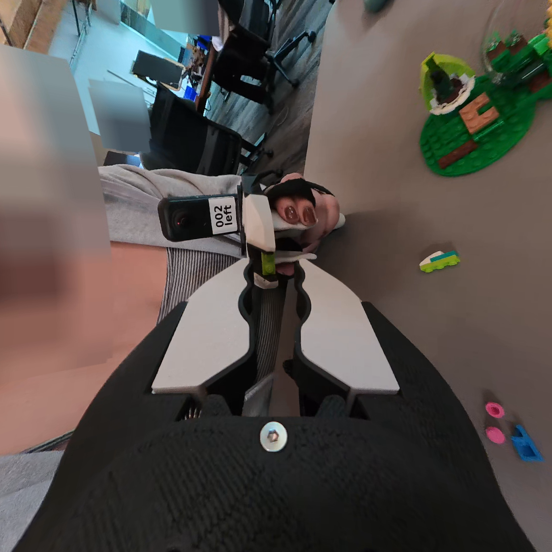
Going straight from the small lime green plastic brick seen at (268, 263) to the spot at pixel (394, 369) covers 9.0 centimetres.
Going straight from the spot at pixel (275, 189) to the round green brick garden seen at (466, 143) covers 14.5 centimetres.
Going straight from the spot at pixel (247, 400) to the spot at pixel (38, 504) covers 19.6 centimetres.
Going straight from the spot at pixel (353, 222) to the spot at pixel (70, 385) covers 34.0 centimetres.
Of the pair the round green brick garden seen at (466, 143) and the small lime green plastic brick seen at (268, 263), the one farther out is the round green brick garden.
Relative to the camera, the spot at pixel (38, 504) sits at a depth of 19.7 centimetres.
